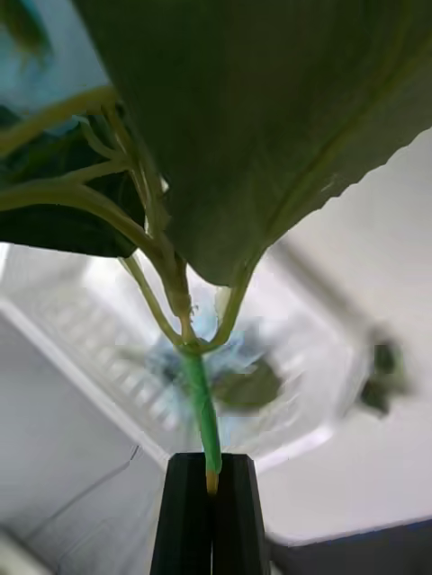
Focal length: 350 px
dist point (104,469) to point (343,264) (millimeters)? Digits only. 1823
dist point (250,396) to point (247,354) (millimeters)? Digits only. 53
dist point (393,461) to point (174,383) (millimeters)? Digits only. 297
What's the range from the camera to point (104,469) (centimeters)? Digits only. 176.0
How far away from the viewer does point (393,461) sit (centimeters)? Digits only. 43.0
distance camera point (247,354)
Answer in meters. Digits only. 0.439
